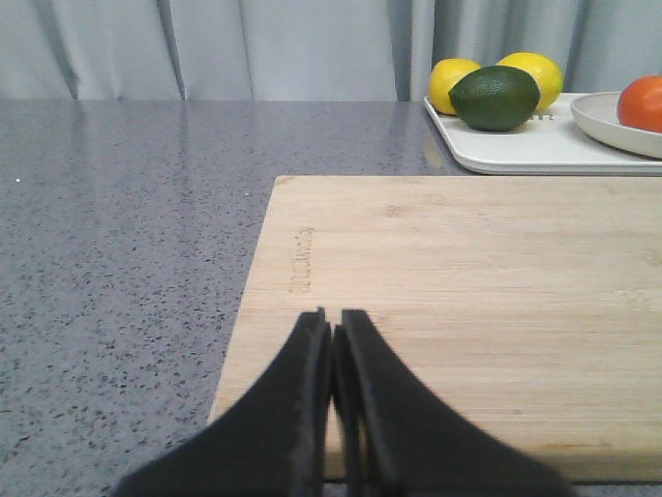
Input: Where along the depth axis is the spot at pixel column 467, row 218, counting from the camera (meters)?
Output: 0.31
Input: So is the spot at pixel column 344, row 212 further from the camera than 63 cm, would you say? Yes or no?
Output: No
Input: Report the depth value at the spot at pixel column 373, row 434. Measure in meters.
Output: 0.07
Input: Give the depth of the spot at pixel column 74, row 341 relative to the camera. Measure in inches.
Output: 9
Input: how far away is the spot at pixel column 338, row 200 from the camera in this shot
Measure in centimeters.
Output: 33
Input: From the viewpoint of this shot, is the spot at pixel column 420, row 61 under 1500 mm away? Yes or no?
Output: Yes
